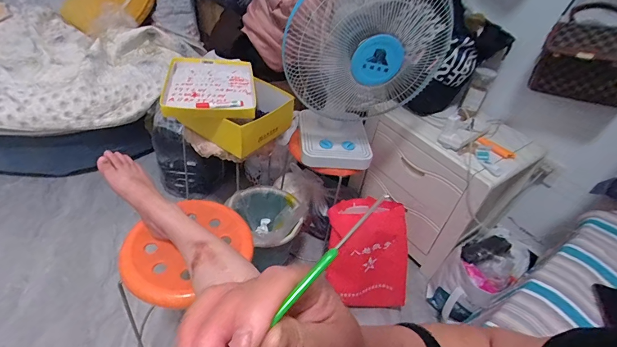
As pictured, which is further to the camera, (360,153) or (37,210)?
(37,210)

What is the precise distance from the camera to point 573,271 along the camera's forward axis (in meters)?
0.785

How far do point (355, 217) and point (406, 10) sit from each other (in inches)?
26.52

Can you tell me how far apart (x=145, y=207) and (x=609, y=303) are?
1039 mm

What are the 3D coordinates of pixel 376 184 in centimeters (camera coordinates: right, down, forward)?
(27.6, 4.5, 139.8)

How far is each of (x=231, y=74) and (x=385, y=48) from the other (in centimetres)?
58.3

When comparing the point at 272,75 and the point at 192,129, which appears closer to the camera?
the point at 192,129

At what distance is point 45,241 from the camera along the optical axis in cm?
124.8

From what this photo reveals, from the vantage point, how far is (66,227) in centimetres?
129.9

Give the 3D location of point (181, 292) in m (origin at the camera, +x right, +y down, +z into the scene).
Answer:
(-0.254, 0.238, 0.694)

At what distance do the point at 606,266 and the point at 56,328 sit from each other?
147.0cm

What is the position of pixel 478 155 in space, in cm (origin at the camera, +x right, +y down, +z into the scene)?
(57.0, -6.0, 116.3)

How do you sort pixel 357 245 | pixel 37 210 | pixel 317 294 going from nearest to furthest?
pixel 317 294
pixel 357 245
pixel 37 210

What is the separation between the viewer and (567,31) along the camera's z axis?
1.239m

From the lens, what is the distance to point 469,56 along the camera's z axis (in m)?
1.318

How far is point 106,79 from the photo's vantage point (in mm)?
1463

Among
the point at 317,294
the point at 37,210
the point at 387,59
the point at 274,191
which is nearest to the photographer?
the point at 317,294

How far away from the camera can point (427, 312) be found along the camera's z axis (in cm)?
124.2

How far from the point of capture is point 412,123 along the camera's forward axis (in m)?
1.254

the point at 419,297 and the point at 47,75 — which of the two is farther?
the point at 47,75

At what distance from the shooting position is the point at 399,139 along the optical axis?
4.095 ft

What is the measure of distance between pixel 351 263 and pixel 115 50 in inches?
55.71

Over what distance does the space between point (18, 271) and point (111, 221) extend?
30.7cm
